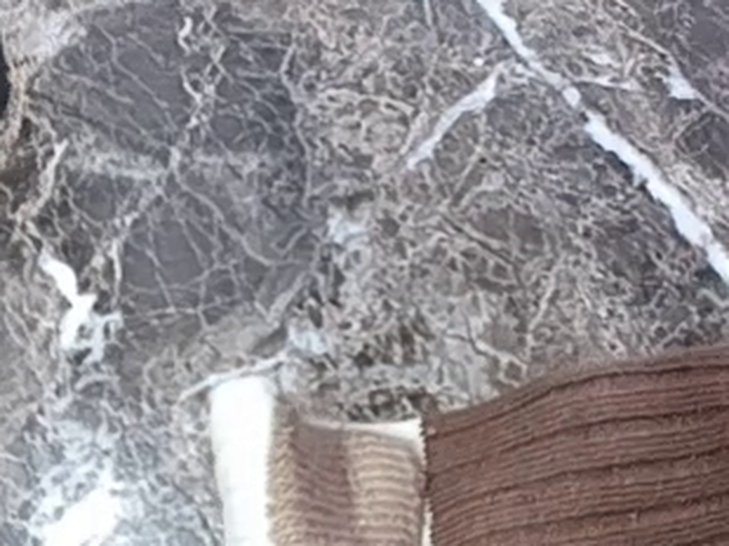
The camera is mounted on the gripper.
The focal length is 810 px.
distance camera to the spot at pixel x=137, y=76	19.2 cm
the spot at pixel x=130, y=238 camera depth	15.9 cm
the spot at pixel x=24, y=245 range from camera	16.2 cm
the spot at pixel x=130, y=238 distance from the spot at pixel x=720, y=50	14.0 cm
